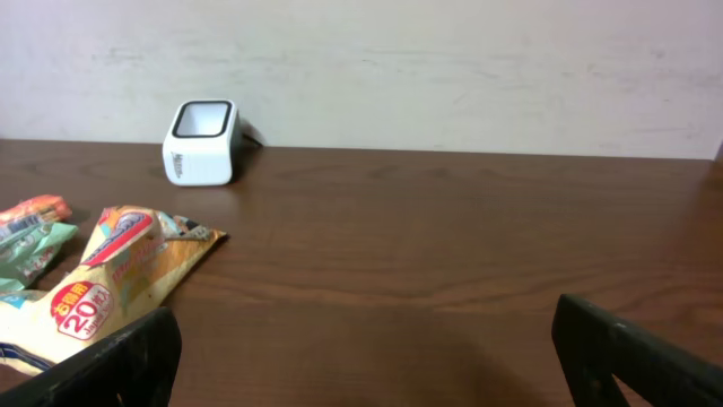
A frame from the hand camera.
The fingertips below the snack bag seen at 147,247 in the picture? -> Yes
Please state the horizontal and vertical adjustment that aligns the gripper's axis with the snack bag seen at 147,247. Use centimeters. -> Left: 17.9 cm / down: 9.1 cm
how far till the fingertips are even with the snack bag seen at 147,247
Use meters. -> Roughly 0.191 m
